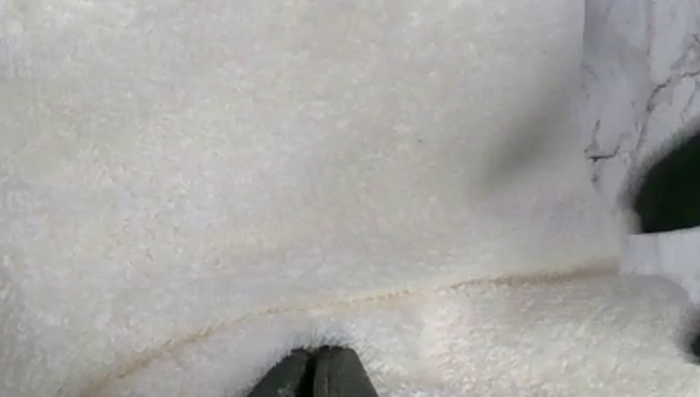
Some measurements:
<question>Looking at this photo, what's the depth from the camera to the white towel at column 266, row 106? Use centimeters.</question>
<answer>14.1 centimeters</answer>
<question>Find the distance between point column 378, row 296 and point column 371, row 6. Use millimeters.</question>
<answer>59 millimeters</answer>
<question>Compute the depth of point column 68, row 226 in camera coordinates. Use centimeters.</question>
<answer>11.9 centimeters</answer>
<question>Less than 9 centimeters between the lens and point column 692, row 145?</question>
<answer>No</answer>
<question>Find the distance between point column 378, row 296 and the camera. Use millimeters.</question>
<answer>155 millimeters</answer>
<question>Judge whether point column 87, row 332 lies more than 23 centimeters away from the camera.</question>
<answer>No</answer>
